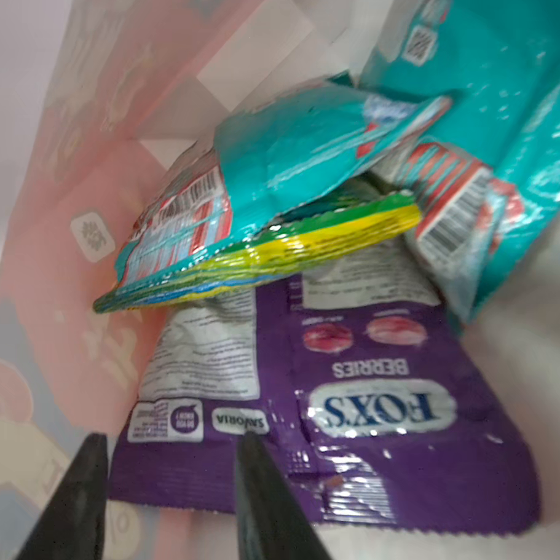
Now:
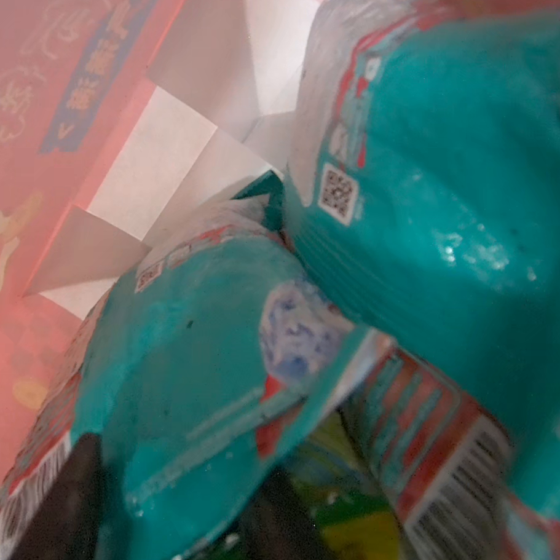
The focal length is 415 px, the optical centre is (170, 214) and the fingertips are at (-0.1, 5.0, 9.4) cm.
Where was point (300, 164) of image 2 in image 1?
[390, 37]
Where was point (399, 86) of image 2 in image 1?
out of view
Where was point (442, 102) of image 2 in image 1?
out of view
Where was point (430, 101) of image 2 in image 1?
out of view
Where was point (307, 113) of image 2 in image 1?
[404, 1]
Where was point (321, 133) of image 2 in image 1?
[415, 7]
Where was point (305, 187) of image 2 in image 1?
[392, 50]
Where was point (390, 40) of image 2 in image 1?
out of view
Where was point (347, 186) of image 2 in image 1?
[427, 39]
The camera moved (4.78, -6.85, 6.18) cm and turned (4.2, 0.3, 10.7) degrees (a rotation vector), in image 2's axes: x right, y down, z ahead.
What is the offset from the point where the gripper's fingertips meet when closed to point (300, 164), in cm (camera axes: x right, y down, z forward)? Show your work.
In image 1: (390, 37)
Lens distortion: small, but non-square pixels can throw off triangulation
Depth ≈ 11.9 cm
Right of the camera = (x - centre x) × depth / focal length = (300 - 170) × 11.9 / 415 = 3.7 cm
Down from the camera = (y - centre y) × depth / focal length = (164 - 214) × 11.9 / 415 = -1.4 cm
Offset = (right, down, depth) - fingertips = (3.7, -1.4, 11.9) - (-0.1, 5.0, 9.4) = (3.8, -6.4, 2.5) cm
Would the fingertips close on that exact spot? no
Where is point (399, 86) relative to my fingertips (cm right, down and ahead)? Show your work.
In image 1: out of view, so can't triangulate
Depth ≈ 8.7 cm
Right of the camera ≈ 4.8 cm
Down from the camera ≈ -2.5 cm
Offset = (right, down, depth) - fingertips = (4.8, -2.5, 8.7) - (-0.1, 5.0, 9.4) = (4.9, -7.5, -0.7) cm
Would the fingertips close on that exact spot? no
